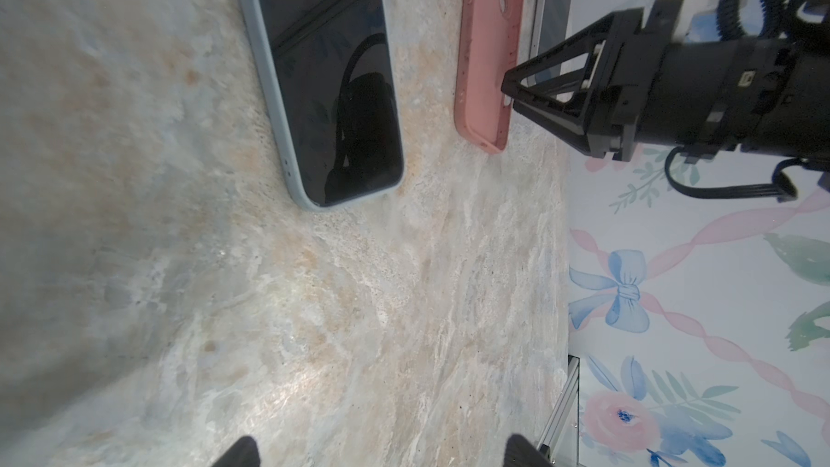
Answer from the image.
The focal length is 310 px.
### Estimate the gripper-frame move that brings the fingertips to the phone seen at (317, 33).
Left by 2.6 cm, then up by 11.5 cm, then forward by 10.4 cm

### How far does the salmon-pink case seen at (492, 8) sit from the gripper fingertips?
30.5 cm

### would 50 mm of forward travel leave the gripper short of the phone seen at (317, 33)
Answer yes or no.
Yes

